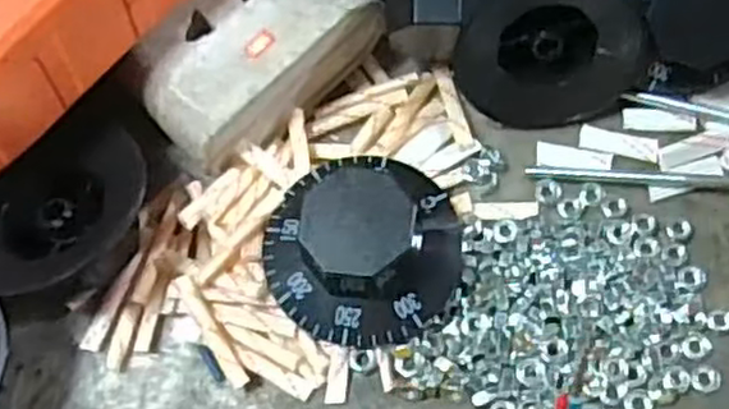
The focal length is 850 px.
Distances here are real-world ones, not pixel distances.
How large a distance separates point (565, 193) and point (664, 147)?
0.031 m

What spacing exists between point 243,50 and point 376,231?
61 millimetres

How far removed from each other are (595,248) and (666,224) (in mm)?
22

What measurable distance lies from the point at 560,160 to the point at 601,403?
0.217ft

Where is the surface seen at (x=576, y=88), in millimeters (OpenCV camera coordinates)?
(58, -32, 227)

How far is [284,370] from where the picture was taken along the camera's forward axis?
0.699 feet

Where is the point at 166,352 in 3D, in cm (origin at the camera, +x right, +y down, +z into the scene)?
(-4.8, 3.7, 22.3)

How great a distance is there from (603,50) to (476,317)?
79mm

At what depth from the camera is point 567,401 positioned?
0.666ft

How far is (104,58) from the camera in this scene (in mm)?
215

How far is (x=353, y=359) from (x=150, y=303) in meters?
0.054

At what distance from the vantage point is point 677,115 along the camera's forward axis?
22.9 centimetres

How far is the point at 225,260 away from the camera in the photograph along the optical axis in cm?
21.9

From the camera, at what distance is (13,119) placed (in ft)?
0.680

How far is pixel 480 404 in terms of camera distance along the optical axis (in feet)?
0.667

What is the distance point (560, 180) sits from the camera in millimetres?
225

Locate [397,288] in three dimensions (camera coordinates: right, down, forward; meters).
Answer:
(0.009, 0.020, 0.209)

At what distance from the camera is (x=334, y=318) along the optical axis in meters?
0.209

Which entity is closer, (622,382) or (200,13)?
(622,382)

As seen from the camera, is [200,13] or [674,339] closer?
[674,339]
